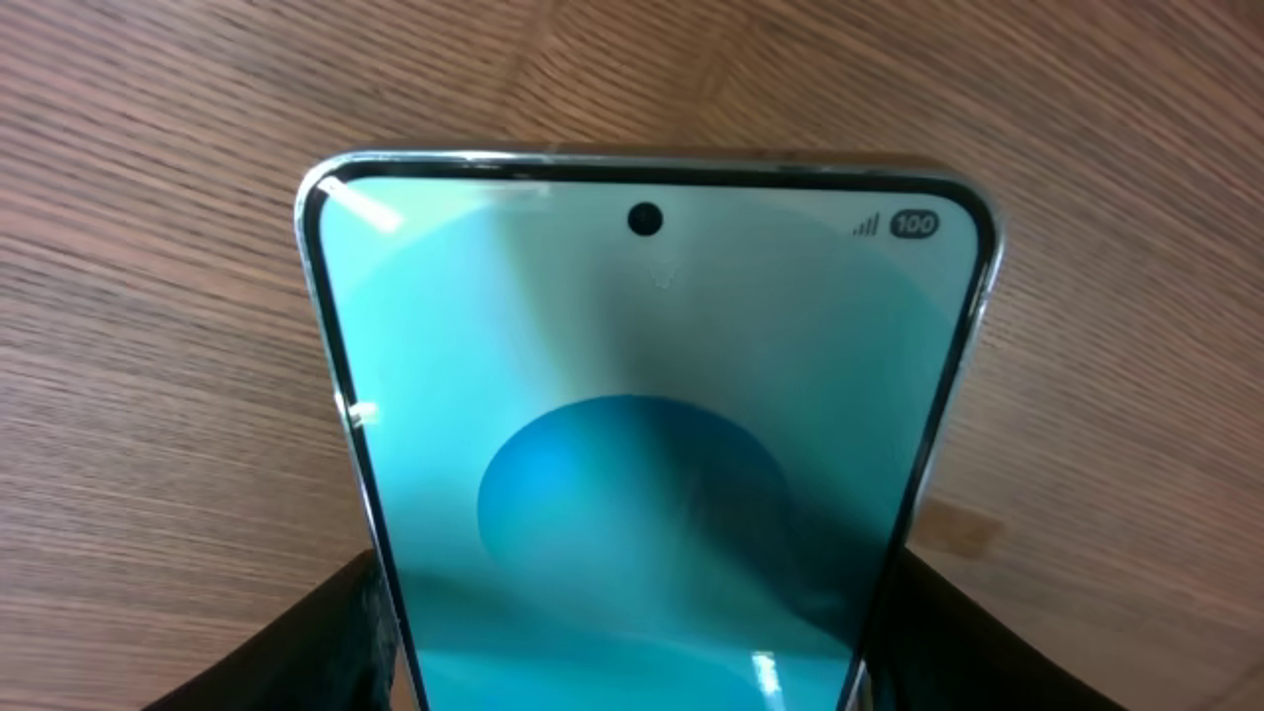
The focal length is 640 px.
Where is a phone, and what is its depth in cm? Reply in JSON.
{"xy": [646, 338], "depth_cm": 6.6}
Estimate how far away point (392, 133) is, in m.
0.126
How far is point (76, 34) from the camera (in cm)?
11.0
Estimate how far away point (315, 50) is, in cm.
11.7
